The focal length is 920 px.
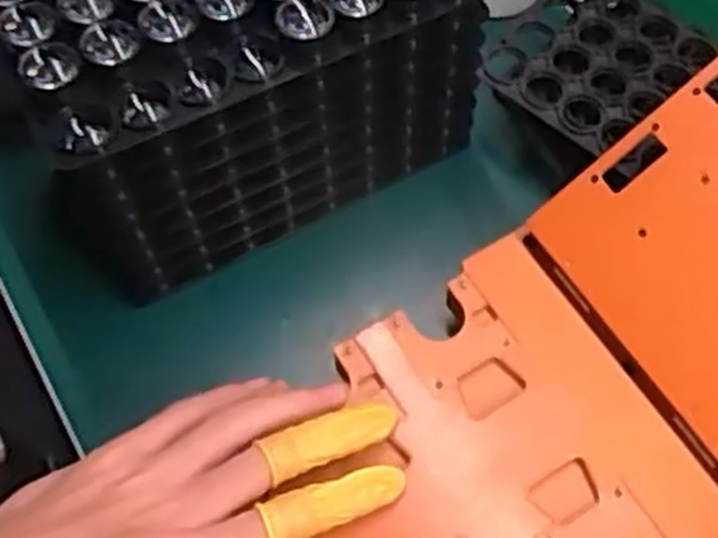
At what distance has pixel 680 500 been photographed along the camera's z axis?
376mm

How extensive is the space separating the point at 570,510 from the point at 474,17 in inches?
8.70

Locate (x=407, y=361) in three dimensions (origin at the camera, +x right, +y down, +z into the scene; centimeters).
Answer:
(2.2, 4.1, 41.1)

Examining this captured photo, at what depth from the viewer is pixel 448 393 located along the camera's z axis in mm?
406

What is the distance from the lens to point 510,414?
40.0 centimetres

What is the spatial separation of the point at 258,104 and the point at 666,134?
0.179 metres

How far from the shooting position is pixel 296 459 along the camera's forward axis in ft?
1.213

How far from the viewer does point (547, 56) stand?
0.466 metres

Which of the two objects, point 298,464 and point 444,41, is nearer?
point 298,464

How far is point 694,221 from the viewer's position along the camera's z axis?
0.387m

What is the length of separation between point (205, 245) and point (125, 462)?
0.121 metres

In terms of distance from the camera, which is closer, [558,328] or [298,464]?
[298,464]

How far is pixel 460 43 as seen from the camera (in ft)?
1.394

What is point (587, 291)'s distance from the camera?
40.5 cm

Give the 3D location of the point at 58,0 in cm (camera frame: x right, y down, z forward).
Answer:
(-11.8, -10.7, 38.1)

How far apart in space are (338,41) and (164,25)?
6.7 cm

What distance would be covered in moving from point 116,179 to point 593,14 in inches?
10.36

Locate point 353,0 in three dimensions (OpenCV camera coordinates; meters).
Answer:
(-0.002, -0.110, 0.376)

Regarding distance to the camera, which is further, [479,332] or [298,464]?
[479,332]

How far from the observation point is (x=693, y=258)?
385mm

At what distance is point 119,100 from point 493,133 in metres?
0.213
